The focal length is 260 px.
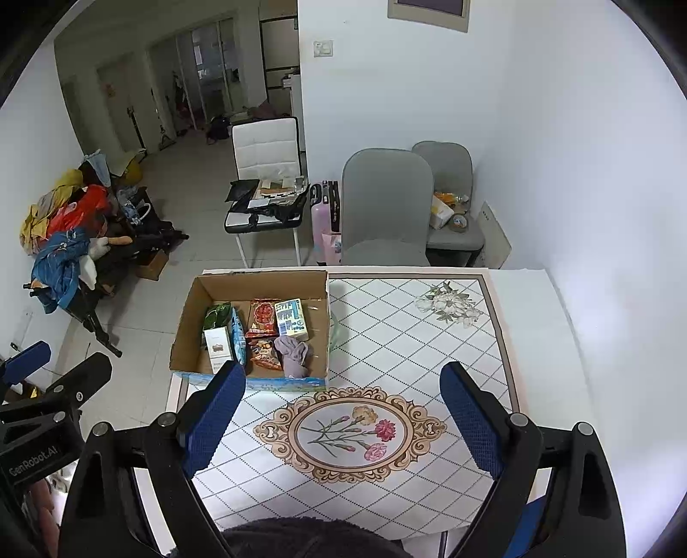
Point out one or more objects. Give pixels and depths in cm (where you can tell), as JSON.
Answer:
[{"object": "white chair", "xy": [265, 150], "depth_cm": 148.3}, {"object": "dark fuzzy fabric", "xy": [308, 539]}, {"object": "oval flower medallion", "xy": [350, 432], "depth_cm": 53.7}, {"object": "pink suitcase", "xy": [321, 219], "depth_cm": 143.1}]

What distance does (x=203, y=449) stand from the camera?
0.236 ft

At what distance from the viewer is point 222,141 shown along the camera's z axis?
325.2cm

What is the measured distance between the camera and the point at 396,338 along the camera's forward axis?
2.219 ft

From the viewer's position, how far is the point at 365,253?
4.084 feet

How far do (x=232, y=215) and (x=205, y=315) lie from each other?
102.7cm

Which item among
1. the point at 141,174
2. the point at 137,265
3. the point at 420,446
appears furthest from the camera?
the point at 141,174

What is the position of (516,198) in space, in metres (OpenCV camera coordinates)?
(0.814, -0.442, 1.004)

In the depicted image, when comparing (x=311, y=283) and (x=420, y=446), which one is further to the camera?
(x=311, y=283)

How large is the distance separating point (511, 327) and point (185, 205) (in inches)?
113.46

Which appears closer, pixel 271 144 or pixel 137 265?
pixel 271 144

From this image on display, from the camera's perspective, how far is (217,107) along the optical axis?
9.897 ft

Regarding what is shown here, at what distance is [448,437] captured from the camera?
20.54 inches

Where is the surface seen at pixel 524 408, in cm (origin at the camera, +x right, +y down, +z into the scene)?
(48.5, 31.3, 54.1)

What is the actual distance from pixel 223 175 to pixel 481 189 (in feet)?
8.609

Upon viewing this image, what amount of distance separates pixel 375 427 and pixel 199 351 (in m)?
0.478

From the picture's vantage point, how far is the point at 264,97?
9.279ft

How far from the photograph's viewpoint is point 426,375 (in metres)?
0.615
